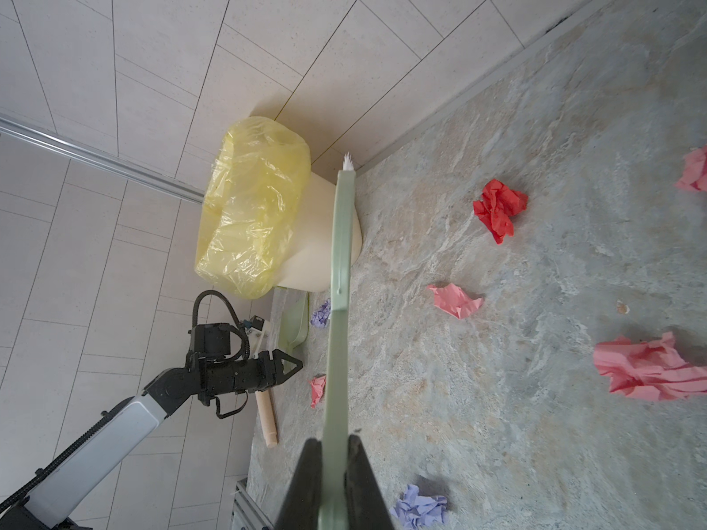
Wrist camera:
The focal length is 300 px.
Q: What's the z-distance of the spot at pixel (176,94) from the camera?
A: About 54.2cm from the camera.
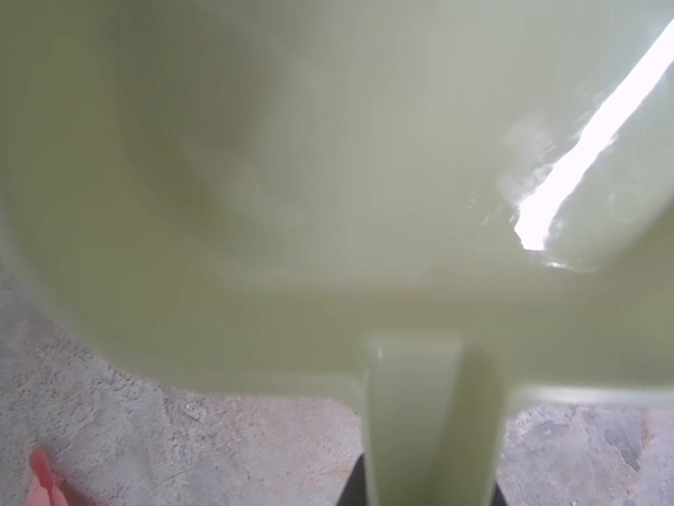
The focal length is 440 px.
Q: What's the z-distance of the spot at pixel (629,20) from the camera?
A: About 8.7cm from the camera.
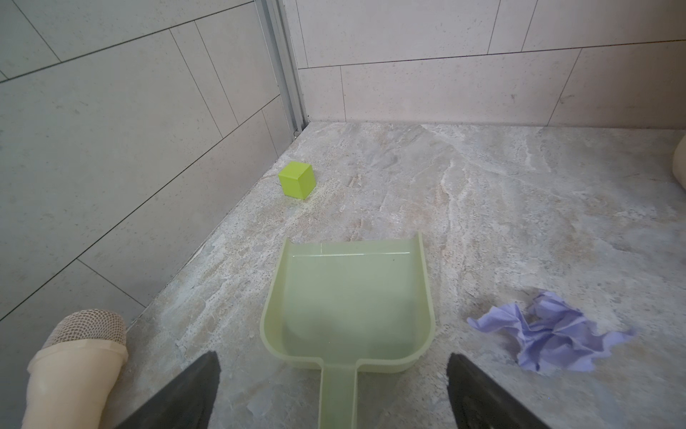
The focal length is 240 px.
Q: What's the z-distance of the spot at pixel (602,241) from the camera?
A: About 19.3cm from the camera.
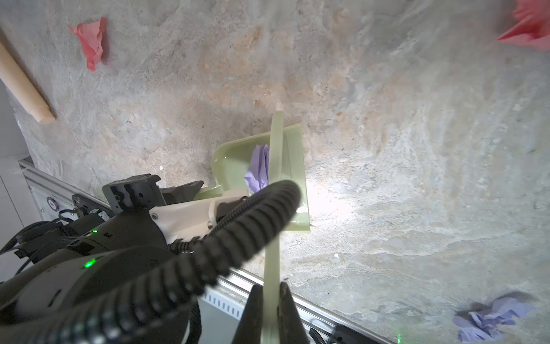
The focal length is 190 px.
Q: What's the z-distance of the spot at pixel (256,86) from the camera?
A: About 22.3cm from the camera.
